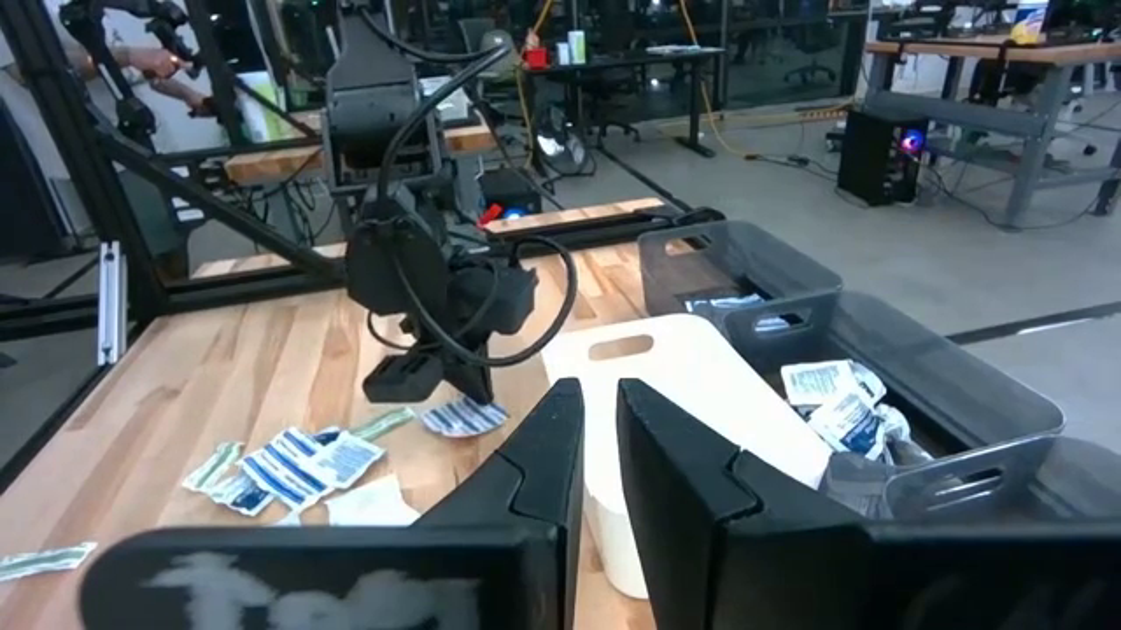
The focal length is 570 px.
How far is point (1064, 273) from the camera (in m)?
2.288
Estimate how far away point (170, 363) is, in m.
0.623
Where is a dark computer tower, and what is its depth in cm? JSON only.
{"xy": [885, 137], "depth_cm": 292.9}
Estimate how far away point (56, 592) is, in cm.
36.6
